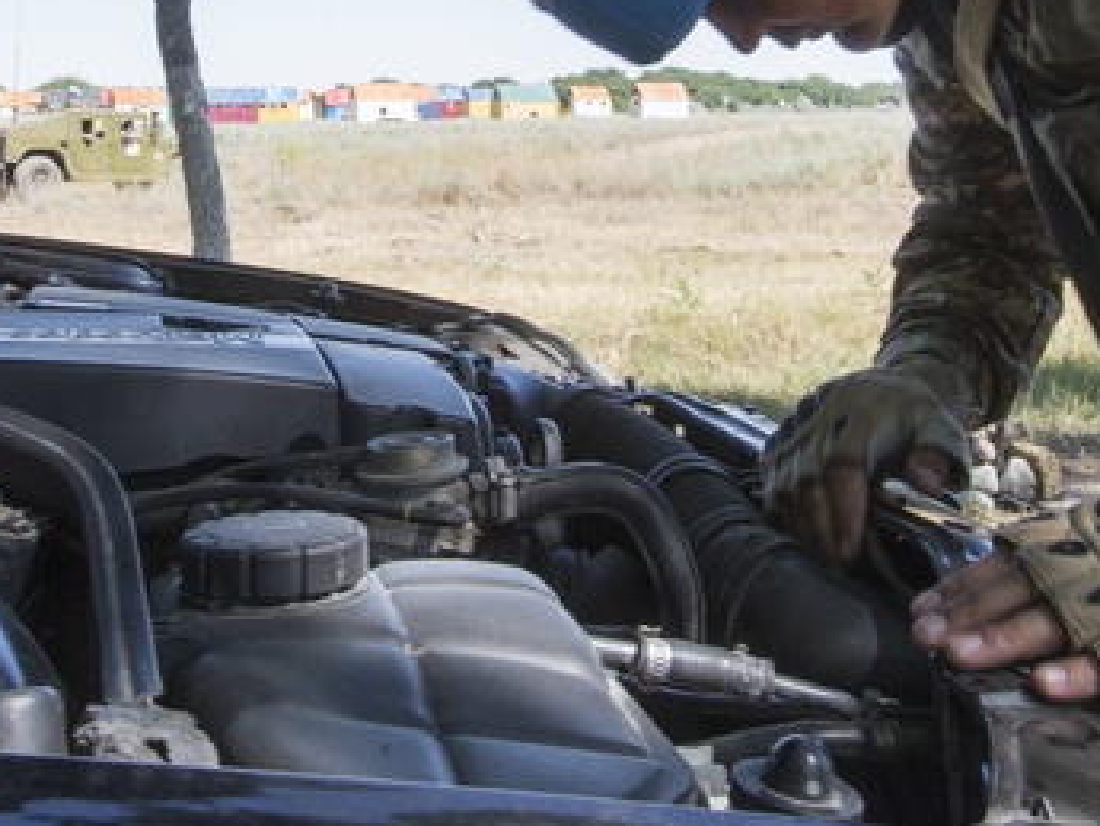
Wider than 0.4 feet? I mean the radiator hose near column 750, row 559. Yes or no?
No
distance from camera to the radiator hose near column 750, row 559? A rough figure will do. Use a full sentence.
The distance between the camera and the radiator hose near column 750, row 559 comes out to 5 feet.
